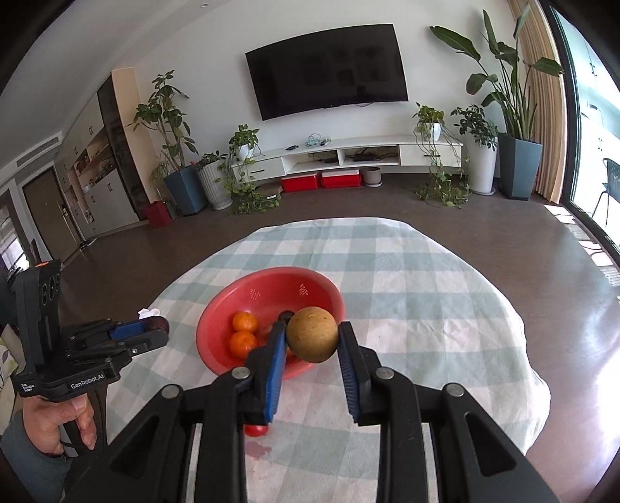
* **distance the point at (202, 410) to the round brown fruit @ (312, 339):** 0.06 m
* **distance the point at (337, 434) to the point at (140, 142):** 3.45 m
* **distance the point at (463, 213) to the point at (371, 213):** 0.69 m
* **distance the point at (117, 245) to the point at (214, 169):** 1.96 m
